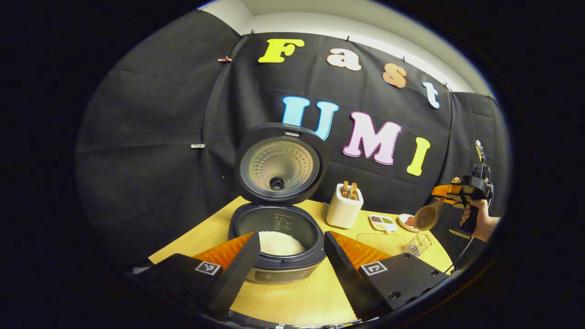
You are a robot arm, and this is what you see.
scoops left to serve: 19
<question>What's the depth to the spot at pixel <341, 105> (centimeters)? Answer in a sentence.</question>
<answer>By my estimate, the spot at pixel <341, 105> is 81.2 cm from the camera.</answer>
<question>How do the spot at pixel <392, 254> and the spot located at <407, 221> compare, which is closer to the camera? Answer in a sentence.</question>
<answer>Of the spot located at <407, 221> and the spot at pixel <392, 254>, the one nearer the lens is the spot at pixel <392, 254>.</answer>
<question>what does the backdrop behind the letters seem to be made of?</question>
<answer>it seems to be made of black fabric.</answer>
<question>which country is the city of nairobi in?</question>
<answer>kenya</answer>
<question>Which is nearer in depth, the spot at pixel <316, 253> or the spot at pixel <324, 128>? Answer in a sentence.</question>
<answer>Comparing the spot at pixel <316, 253> and the spot at pixel <324, 128>, the smaller distance from the camera belongs to the spot at pixel <316, 253>.</answer>
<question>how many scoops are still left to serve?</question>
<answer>19 scoops</answer>
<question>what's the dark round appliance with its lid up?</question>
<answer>it looks like a rice cooker.</answer>
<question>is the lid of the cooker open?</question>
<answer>yes, the lid is standing open.</answer>
